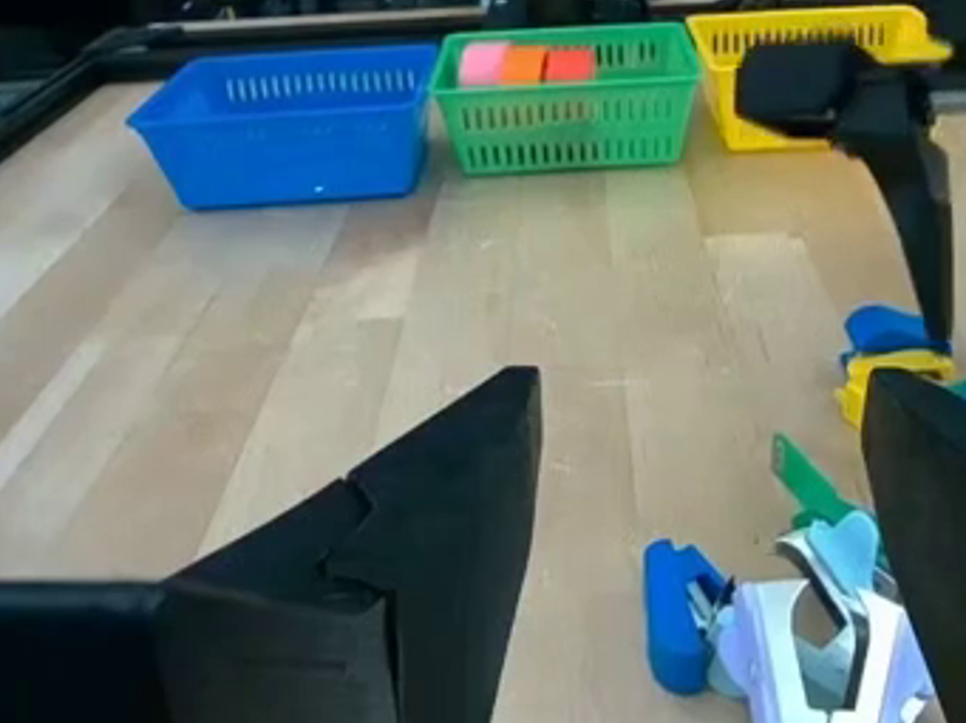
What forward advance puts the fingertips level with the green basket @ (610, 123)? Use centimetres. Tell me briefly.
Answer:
Roughly 40.5 centimeters ahead of the tips.
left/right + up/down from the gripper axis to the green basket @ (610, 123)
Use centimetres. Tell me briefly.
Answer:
It's 1.4 centimeters left and 5.3 centimeters down.
